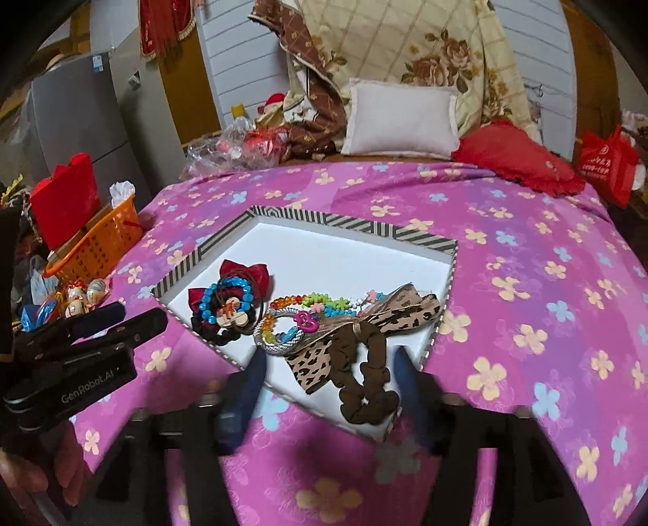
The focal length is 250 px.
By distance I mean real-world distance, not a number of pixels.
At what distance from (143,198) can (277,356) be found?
1.452 meters

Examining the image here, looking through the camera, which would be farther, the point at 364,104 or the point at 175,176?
the point at 175,176

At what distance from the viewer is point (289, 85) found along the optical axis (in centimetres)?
82.6

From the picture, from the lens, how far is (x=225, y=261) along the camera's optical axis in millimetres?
306

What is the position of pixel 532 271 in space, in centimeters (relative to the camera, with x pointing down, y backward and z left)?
(-2.2, -24.6, -27.3)

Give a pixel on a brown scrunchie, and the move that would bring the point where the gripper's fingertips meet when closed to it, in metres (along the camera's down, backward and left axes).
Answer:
(364, 393), offset (0.042, -0.044, -0.028)

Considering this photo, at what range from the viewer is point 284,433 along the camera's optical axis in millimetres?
174

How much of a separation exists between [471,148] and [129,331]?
84.2 centimetres

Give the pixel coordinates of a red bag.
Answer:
[607, 162]

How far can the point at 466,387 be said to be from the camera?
174mm

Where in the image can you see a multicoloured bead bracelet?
(283,302)

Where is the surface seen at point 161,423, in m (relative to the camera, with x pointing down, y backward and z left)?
(0.049, -0.066, 0.060)

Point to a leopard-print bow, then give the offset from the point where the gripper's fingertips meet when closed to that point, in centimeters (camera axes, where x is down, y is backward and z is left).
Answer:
[315,368], offset (3.4, -7.9, 1.0)

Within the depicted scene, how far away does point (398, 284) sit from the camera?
0.881ft

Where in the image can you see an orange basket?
(101, 239)

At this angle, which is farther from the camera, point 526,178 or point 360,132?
point 360,132

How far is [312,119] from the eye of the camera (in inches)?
29.79

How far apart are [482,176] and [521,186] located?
10.6 centimetres

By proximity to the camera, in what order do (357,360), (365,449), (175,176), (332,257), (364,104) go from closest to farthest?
(365,449)
(357,360)
(332,257)
(364,104)
(175,176)

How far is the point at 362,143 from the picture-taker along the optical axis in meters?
0.739

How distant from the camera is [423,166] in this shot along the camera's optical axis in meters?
0.496

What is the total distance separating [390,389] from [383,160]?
0.730m

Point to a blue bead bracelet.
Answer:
[208, 302]
